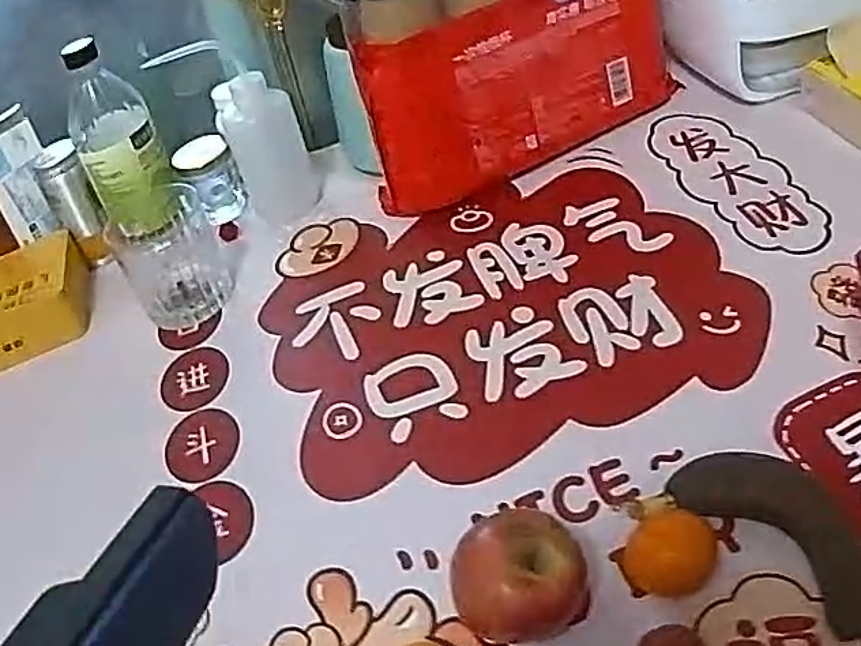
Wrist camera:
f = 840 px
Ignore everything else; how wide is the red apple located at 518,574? 63 mm
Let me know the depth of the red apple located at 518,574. 359 mm
